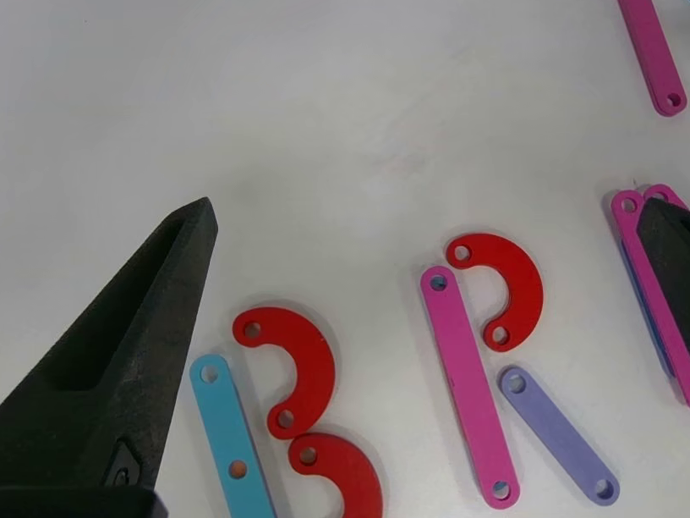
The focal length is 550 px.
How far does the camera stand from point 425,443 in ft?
0.970

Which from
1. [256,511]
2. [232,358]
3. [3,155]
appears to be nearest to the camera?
[256,511]

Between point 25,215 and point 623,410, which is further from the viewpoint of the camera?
point 25,215

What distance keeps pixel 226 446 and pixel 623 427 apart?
0.215 meters

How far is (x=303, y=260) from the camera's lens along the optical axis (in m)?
0.315

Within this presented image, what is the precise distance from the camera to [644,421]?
0.965 ft

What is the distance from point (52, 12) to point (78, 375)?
0.352 meters

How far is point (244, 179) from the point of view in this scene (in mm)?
325

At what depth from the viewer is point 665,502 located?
28.7 centimetres

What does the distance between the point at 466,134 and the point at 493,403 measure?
6.21 inches

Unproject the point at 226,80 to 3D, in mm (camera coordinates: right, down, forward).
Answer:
(-72, -110, 338)

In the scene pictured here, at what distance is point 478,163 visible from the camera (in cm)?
32.2

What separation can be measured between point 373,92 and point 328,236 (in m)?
0.095

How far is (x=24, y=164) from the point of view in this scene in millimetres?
332

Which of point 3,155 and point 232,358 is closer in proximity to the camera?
point 232,358

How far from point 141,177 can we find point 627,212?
287mm

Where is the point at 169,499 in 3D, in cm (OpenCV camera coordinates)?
(-9.0, 12.4, 29.4)

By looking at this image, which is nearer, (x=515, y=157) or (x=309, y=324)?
(x=309, y=324)

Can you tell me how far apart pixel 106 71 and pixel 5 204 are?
9.8 centimetres

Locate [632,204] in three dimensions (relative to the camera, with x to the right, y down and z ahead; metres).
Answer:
(0.170, -0.032, 0.307)

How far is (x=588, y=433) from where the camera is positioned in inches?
11.57

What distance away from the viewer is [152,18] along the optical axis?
13.69 inches

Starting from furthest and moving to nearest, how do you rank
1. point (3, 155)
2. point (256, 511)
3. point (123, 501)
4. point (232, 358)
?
point (3, 155), point (232, 358), point (256, 511), point (123, 501)
